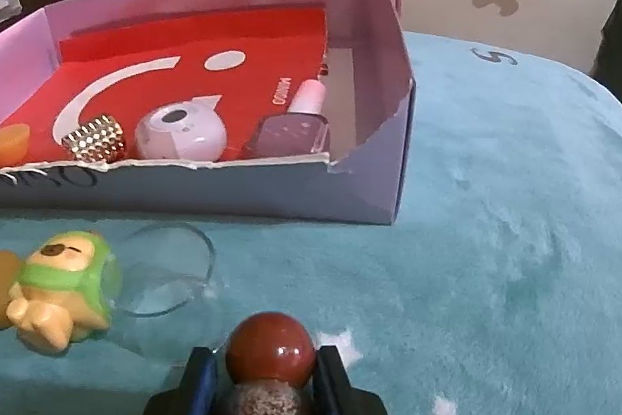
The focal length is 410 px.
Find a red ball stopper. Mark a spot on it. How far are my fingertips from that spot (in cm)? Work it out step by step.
Where the fingertips would meet: pixel (265, 367), depth ≈ 12.9 cm
Red ball stopper: pixel (270, 344), depth ≈ 11.0 cm
Forward = object depth − fingertip depth = 11.0 − 12.9 = -1.9 cm
Right of the fingertips ≈ 0.1 cm
Down from the fingertips ≈ -1.2 cm
Straight-line distance = √(forward² + right² + down²) = √((-1.9)² + 0.1² + (-1.2)²) = 2.2 cm
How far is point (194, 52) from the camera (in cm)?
30.7
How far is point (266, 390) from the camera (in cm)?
10.2
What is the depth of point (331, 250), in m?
0.16
